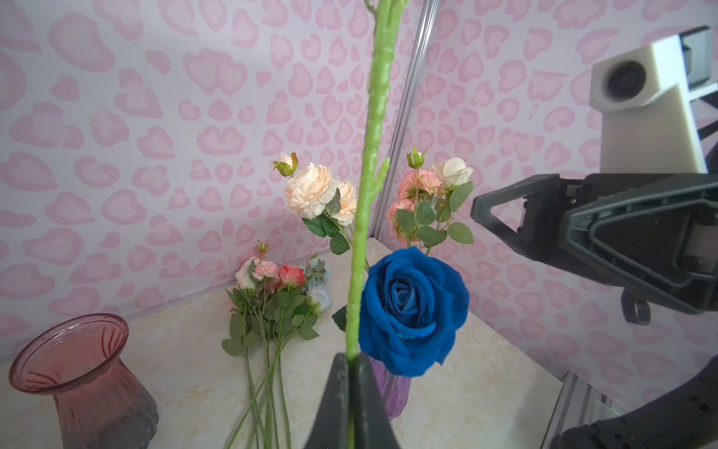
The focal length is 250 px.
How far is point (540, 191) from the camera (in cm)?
19.8
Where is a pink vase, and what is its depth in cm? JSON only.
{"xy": [68, 365], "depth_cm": 31.2}
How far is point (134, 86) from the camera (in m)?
0.449
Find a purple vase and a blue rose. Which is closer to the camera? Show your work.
Purple vase: pixel (392, 384), depth ≈ 44.8 cm
Blue rose: pixel (415, 295), depth ≈ 15.6 cm
Compare the depths: 15.6 < 44.8
Closer: blue rose
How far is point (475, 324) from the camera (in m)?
0.753
